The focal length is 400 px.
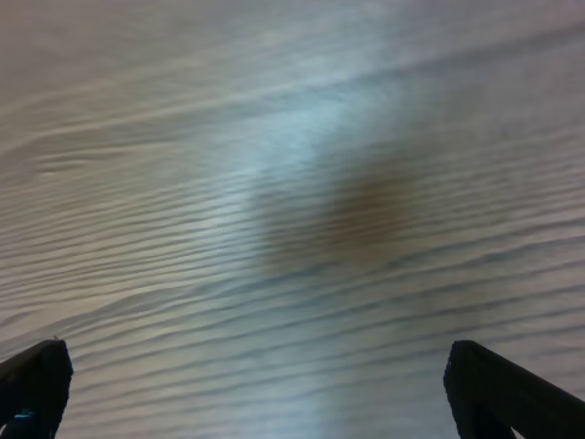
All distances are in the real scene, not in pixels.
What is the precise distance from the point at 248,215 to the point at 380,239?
0.229 ft

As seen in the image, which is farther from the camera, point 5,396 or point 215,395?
point 215,395

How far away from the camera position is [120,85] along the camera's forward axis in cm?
20.8

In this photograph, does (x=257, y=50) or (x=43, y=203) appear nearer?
(x=257, y=50)

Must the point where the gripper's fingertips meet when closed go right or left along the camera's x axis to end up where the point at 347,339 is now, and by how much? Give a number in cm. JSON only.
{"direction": "right", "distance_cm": 3.9}

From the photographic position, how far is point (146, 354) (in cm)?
23.1

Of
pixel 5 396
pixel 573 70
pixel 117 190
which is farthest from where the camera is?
pixel 117 190

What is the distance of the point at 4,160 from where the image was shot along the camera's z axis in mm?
222

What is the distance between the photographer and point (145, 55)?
8.02 inches

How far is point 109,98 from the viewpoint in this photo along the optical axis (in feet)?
0.687

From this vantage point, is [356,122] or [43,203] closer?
[356,122]

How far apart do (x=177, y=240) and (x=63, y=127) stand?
0.093m

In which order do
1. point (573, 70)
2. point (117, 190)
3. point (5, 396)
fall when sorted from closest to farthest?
point (5, 396) → point (573, 70) → point (117, 190)

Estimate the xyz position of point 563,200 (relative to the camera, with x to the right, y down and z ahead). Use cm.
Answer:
(12.4, -0.9, 19.4)

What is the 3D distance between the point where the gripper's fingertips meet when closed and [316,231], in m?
0.120

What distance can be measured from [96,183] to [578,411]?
0.224m

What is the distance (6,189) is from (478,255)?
26.8cm

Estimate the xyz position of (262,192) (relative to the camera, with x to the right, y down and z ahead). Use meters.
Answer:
(-0.016, -0.014, 0.208)

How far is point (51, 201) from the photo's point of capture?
0.730 feet

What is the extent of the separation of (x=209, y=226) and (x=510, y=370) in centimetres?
16.3

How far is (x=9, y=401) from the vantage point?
0.068m

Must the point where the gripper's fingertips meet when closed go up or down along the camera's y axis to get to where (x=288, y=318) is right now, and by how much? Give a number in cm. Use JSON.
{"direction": "down", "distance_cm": 2.0}

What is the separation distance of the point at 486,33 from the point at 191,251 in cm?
17.9

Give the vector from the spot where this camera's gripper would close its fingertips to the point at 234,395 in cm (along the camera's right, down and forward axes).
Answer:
(-2.4, 6.8, 13.4)

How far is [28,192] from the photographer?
0.733ft

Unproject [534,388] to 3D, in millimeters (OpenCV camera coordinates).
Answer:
(42, 29, 73)

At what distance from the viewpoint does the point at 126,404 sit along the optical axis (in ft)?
0.781
